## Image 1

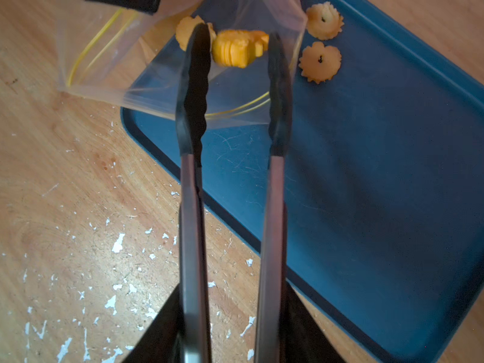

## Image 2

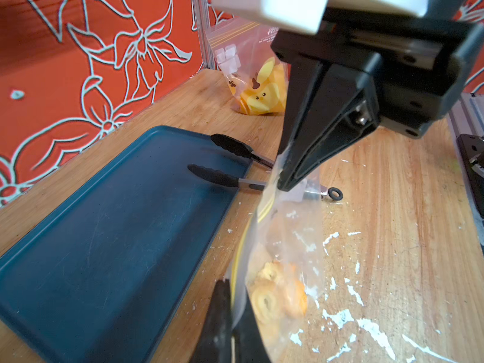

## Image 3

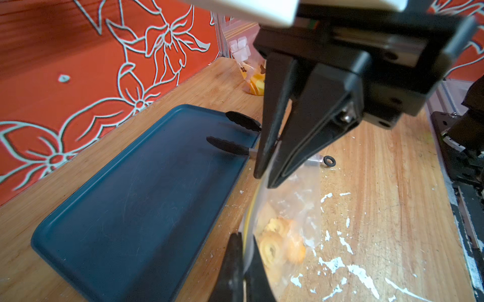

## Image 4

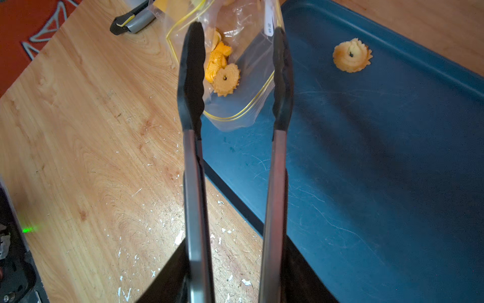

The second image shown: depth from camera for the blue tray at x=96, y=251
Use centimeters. 28.5 centimeters
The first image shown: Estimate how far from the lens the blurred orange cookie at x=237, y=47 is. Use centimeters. 11.8 centimeters
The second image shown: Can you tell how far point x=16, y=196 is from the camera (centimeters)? 39.0 centimeters
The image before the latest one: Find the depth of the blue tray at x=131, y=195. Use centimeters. 30.9 centimeters
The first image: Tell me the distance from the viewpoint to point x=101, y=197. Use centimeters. 21.1 centimeters
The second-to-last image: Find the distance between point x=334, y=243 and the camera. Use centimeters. 24.2 centimeters
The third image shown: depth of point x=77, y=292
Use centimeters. 22.1 centimeters
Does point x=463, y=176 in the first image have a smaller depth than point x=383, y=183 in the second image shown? Yes
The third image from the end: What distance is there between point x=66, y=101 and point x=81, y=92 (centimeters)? 3.9 centimeters
